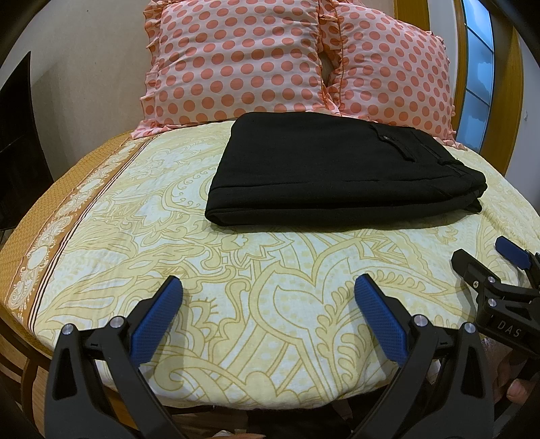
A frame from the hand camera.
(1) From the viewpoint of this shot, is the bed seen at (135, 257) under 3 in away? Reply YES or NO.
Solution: NO
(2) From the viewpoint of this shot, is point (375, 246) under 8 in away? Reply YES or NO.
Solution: YES
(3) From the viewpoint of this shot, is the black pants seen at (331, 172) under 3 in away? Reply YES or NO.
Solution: NO
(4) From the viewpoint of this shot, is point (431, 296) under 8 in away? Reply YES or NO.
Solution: YES
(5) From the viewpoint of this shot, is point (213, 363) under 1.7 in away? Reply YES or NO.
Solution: NO
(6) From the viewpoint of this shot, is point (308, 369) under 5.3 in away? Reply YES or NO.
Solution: YES
